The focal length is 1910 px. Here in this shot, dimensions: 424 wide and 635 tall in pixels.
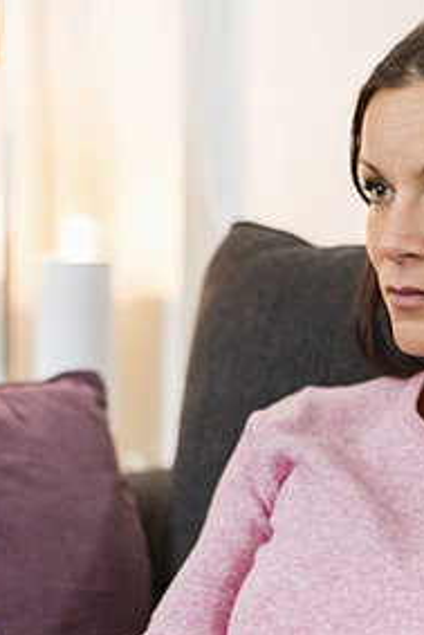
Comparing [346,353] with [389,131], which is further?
[346,353]

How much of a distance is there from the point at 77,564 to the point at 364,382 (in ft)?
1.16

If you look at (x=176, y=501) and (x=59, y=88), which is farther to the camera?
(x=59, y=88)

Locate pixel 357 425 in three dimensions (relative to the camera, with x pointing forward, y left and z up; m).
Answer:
(1.72, -0.13, -0.10)

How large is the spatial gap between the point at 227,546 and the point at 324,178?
96 centimetres

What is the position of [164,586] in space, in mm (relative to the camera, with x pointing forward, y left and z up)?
(2117, 53, -299)

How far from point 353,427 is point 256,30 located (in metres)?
1.07

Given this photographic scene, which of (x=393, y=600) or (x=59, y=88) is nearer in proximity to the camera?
(x=393, y=600)

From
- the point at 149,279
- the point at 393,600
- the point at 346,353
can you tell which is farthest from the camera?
the point at 149,279

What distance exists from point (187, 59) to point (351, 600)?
4.58ft

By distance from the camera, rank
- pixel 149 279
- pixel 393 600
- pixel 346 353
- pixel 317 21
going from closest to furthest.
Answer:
pixel 393 600 < pixel 346 353 < pixel 317 21 < pixel 149 279

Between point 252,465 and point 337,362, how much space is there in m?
0.20

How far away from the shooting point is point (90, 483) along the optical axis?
201 centimetres

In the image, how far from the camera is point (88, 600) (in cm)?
193

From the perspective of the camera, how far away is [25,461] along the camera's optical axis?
1961mm

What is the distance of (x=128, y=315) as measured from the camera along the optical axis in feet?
10.2

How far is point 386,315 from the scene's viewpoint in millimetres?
1808

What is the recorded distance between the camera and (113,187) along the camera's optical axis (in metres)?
3.11

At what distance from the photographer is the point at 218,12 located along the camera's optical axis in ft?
8.90

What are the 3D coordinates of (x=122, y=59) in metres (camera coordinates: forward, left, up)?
(3.07, 0.14, 0.41)

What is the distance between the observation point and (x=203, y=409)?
2.04m

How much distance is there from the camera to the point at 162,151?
301 centimetres

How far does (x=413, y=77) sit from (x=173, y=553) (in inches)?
27.2
